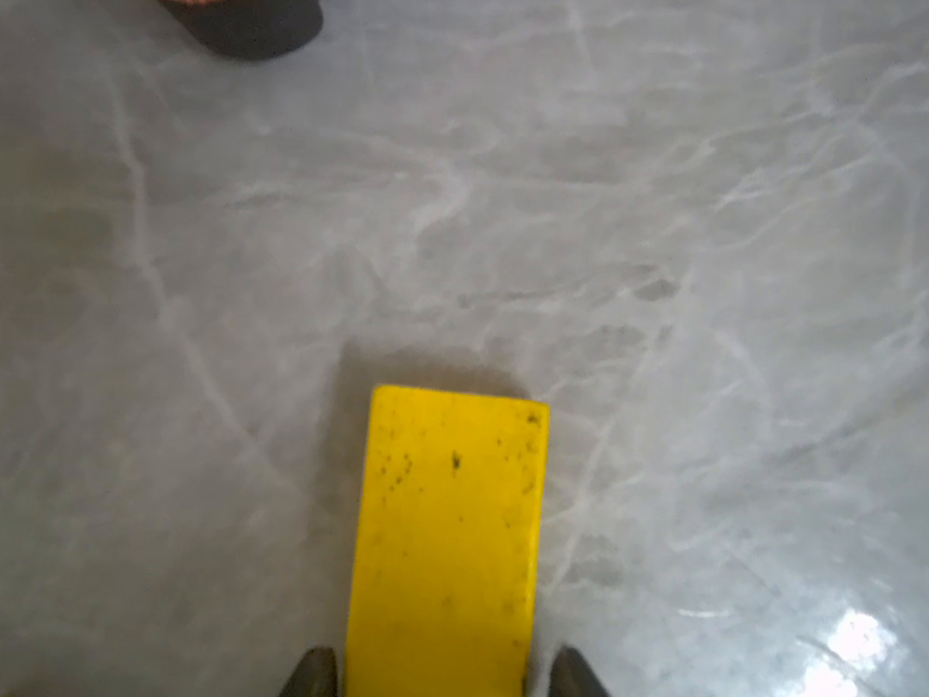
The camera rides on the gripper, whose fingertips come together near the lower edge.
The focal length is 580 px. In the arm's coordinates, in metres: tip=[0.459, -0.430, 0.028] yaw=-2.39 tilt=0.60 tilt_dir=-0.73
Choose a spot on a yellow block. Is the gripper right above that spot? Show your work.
Yellow block: at (447, 565)
Where the gripper would land: (439, 685)
Error right in the picture ≈ 0.001 m
Error up in the picture ≈ 0.019 m
Picture right, in the arm's axes = (cos(yaw), sin(yaw)) = (cos(-2.39), sin(-2.39)) = (-0.731, -0.683)
Picture up, in the arm's axes = (-sin(yaw), cos(yaw)) = (0.683, -0.731)
Move = error right × picture right + error up × picture up = 0.001 × (-0.731, -0.683) + 0.019 × (0.683, -0.731) = (0.012, -0.015) m
Goal = tip + move = (0.459, -0.430) + (0.012, -0.015) = (0.471, -0.445) m
Distance to move = √(0.012² + (-0.015)²) = 0.019 m
Lined up (within 0.02 m)? 0.019 < 0.02, so yes
